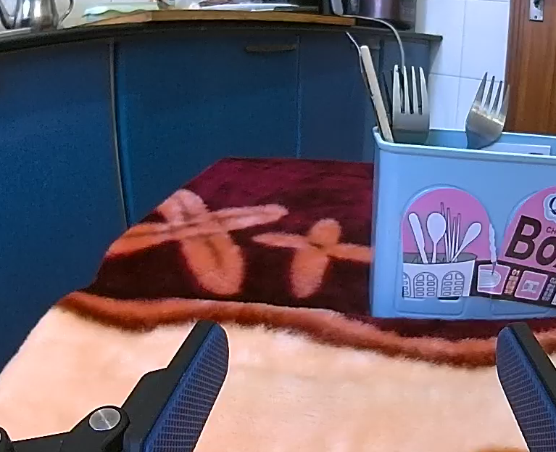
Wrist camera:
dist the point at <36, 141> to the blanket seen at <348, 445>?
[a] 60.7 cm
[b] 202.2 cm
[c] 110.8 cm
-> a
What's the depth of the blanket seen at <348, 445> in this frame?
[a] 17.4 cm
[b] 37.7 cm
[c] 8.1 cm
-> a
Work out which of the point at <304, 171> and the point at <276, 68> is closer to the camera.
[a] the point at <304, 171>
[b] the point at <276, 68>
-> a
Is it the point at <536, 74> or the point at <420, 220> that's closer to the camera?
[a] the point at <420, 220>
[b] the point at <536, 74>
-> a
Of the two, the point at <359, 271> and the point at <36, 141>, which one is farther back?
[a] the point at <36, 141>
[b] the point at <359, 271>
-> a
Tell me how far into the scene the point at <364, 51> sits, measured from the camera.
[a] 40.8 cm
[b] 8.8 cm
[c] 24.5 cm
[d] 14.7 cm
-> c
